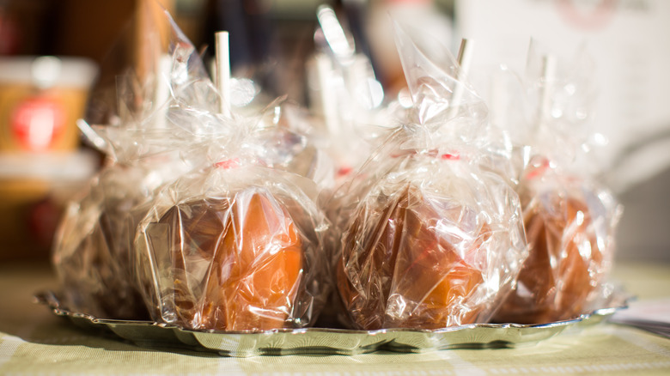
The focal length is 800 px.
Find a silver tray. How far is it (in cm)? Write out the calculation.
Pixel: (331, 335)
Endpoints: (39, 300), (624, 305)
Apparent size = sqrt((624 - 39)^2 + (305 - 300)^2) = 585 px
True size ≈ 31.6 cm
Distance = focal length * true size / apparent size = 800 * 31.6 / 585 = 43.2 cm
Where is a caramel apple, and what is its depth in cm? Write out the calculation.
Pixel: (412, 263)
Endpoints: (338, 277), (484, 251)
Apparent size = sqrt((484 - 338)^2 + (277 - 251)^2) = 148 px
True size ≈ 8.0 cm
Distance = focal length * true size / apparent size = 800 * 8.0 / 148 = 43.2 cm
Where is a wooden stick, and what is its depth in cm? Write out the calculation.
Pixel: (223, 71)
Endpoints: (222, 31), (225, 115)
Apparent size = sqrt((225 - 222)^2 + (115 - 31)^2) = 84 px
True size ≈ 4.8 cm
Distance = focal length * true size / apparent size = 800 * 4.8 / 84 = 45.7 cm
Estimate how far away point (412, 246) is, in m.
0.430
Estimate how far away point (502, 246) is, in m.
0.448
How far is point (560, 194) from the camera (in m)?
0.483
